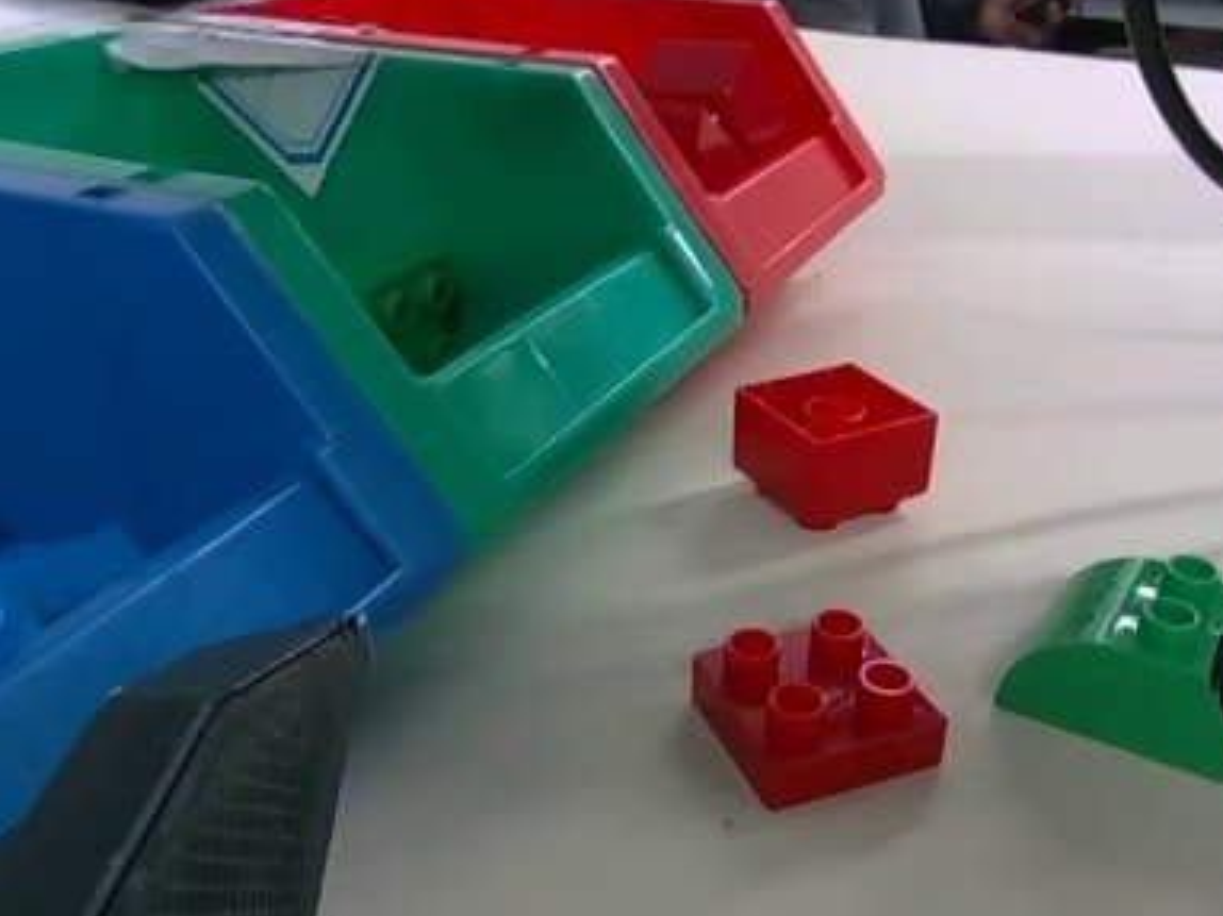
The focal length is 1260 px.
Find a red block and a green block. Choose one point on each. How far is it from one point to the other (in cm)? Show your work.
Red block: pixel (812, 710), depth ~ 18.9 cm
Green block: pixel (1116, 665), depth ~ 20.1 cm
Difference in the image plane ~ 5.0 cm
Depth difference = 20.1 - 18.9 = 1.2 cm
Straight-line distance = sqrt(difference in the image plane**2 + depth difference**2) = sqrt(5.0**2 + 1.2**2) = 5.1 cm
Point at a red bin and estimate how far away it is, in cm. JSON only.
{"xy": [748, 129], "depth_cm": 35.4}
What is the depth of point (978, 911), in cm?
17.5
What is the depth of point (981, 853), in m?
0.185
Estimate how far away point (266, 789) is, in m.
0.079
